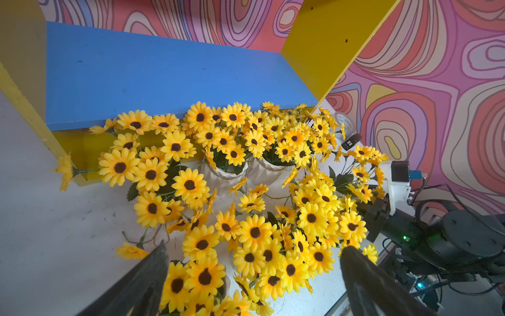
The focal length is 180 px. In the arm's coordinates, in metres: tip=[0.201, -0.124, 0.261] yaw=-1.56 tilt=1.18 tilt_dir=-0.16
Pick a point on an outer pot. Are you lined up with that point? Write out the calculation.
Outer pot: at (221, 180)
Where the gripper would land if it went straight down: (216, 276)
Error right in the image ≈ 0.012 m
Error up in the image ≈ 0.150 m
Image right, in the arm's axes = (cos(yaw), sin(yaw)) = (cos(-1.56), sin(-1.56)) = (0.011, -1.000)
Image up, in the arm's axes = (-sin(yaw), cos(yaw)) = (1.000, 0.011)
Move = error right × image right + error up × image up = 0.012 × (0.011, -1.000) + 0.150 × (1.000, 0.011) = (0.150, -0.010) m
Goal = tip + move = (0.201, -0.124) + (0.150, -0.010) = (0.351, -0.134) m
Distance to move = √(0.150² + (-0.010)²) = 0.150 m
Lined up (within 0.02 m)? 0.150 ≥ 0.02, so no
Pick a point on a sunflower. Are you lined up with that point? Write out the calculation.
Sunflower: at (118, 163)
Where the gripper would land if it went straight down: (216, 276)
Error right in the image ≈ -0.115 m
Error up in the image ≈ 0.089 m
Image right, in the arm's axes = (cos(yaw), sin(yaw)) = (cos(-1.56), sin(-1.56)) = (0.011, -1.000)
Image up, in the arm's axes = (-sin(yaw), cos(yaw)) = (1.000, 0.011)
Move = error right × image right + error up × image up = -0.115 × (0.011, -1.000) + 0.089 × (1.000, 0.011) = (0.088, 0.116) m
Goal = tip + move = (0.201, -0.124) + (0.088, 0.116) = (0.289, -0.008) m
Distance to move = √(0.088² + 0.116²) = 0.146 m
Lined up (within 0.02 m)? 0.146 ≥ 0.02, so no
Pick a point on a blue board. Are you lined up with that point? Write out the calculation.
Blue board: at (113, 73)
Where the gripper would land if it went straight down: (216, 276)
Error right in the image ≈ -0.183 m
Error up in the image ≈ 0.235 m
Image right, in the arm's axes = (cos(yaw), sin(yaw)) = (cos(-1.56), sin(-1.56)) = (0.011, -1.000)
Image up, in the arm's axes = (-sin(yaw), cos(yaw)) = (1.000, 0.011)
Move = error right × image right + error up × image up = -0.183 × (0.011, -1.000) + 0.235 × (1.000, 0.011) = (0.233, 0.186) m
Goal = tip + move = (0.201, -0.124) + (0.233, 0.186) = (0.434, 0.062) m
Distance to move = √(0.233² + 0.186²) = 0.298 m
Lined up (within 0.02 m)? 0.298 ≥ 0.02, so no
